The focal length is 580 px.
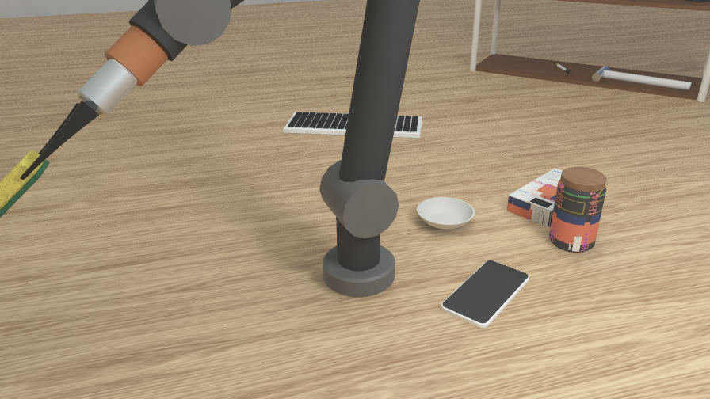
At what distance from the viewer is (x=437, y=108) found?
1688mm

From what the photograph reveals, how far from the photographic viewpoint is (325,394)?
0.734 meters

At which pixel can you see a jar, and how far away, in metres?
(578, 209), 0.969 metres

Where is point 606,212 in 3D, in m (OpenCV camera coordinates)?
(0.492, 0.026, 1.136)

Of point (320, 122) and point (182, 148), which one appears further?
point (320, 122)

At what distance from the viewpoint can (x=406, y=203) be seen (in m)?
1.178

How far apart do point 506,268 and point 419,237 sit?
175mm

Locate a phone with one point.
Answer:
[485,294]

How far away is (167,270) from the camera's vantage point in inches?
38.60

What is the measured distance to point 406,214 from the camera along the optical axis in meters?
1.138

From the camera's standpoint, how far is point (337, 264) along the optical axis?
927 millimetres

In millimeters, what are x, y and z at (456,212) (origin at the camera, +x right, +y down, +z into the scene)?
(196, 25, 1129)

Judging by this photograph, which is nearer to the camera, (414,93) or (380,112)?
(380,112)

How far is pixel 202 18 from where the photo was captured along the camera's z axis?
71.5cm

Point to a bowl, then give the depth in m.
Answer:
(445, 212), 1.135 m

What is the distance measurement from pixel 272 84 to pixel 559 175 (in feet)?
3.465

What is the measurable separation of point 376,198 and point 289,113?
2.913 ft

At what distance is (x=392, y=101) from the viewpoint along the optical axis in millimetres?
802

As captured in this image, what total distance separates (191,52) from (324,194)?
5.429 ft

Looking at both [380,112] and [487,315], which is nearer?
[380,112]
